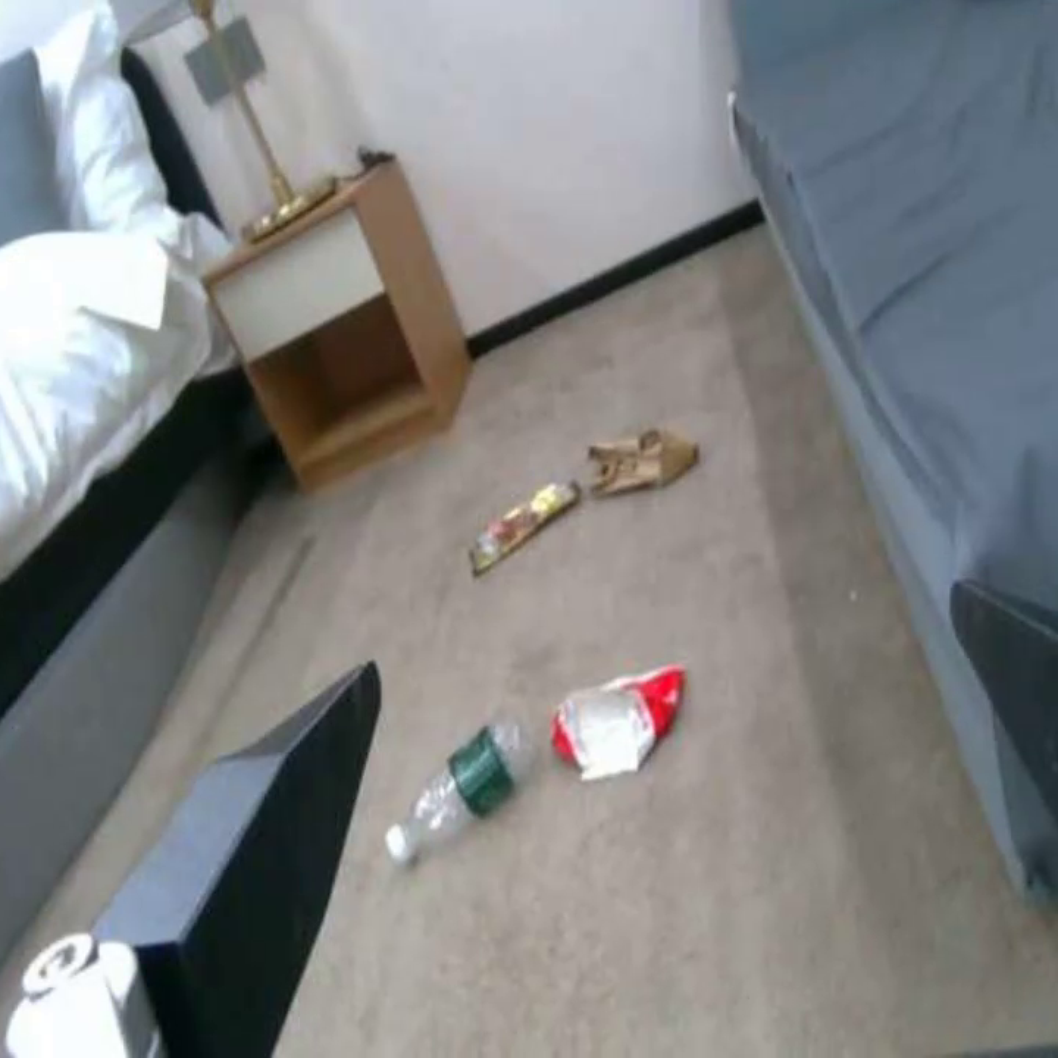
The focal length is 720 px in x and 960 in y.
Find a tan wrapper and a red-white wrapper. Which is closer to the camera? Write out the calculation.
Tan wrapper: pixel (641, 462), depth: about 114.7 cm
Red-white wrapper: pixel (619, 725), depth: about 79.7 cm
Comparison: 79.7 < 114.7
Answer: red-white wrapper
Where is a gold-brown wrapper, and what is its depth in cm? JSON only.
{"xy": [522, 525], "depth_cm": 120.3}
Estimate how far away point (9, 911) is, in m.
0.97
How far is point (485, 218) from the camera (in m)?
1.79
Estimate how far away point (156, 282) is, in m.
1.29
